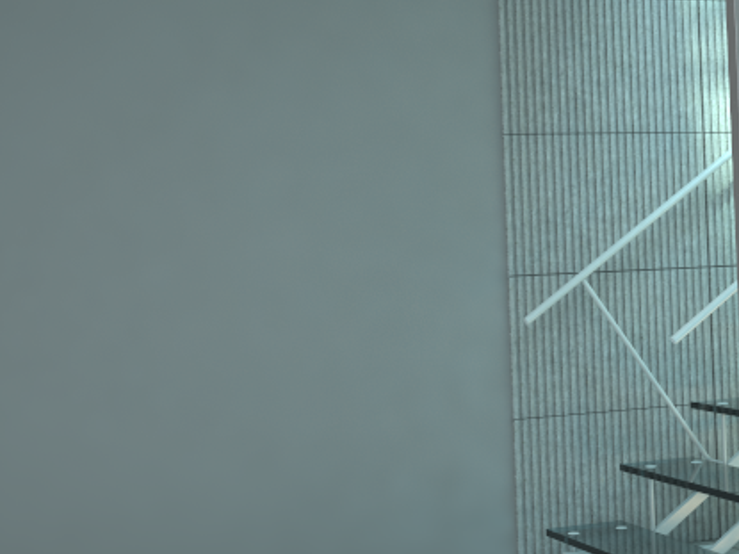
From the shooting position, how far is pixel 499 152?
176 inches

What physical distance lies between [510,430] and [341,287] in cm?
64

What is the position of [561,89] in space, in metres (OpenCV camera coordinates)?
(0.56, -0.54, 4.51)

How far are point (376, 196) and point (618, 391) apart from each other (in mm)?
923

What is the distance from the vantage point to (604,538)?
4214 millimetres

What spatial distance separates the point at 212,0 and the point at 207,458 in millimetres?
1207

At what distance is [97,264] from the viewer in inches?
163

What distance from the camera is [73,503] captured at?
413 cm

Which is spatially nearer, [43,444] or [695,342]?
[43,444]

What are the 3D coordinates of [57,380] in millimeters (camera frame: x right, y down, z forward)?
(-782, 257, 4109)

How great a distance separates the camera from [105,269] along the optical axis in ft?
13.6

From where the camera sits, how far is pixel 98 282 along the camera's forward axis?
4.14 meters

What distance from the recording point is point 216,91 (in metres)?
4.22

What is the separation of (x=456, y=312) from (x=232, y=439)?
2.33 ft

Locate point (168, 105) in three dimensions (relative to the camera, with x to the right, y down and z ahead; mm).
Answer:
(-525, -451, 4185)

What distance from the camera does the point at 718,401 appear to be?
14.8ft

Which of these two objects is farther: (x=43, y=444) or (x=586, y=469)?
(x=586, y=469)

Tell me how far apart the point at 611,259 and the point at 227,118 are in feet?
3.92

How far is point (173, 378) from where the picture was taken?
4200 mm

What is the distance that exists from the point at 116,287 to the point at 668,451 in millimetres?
1676

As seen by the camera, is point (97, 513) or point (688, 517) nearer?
point (97, 513)
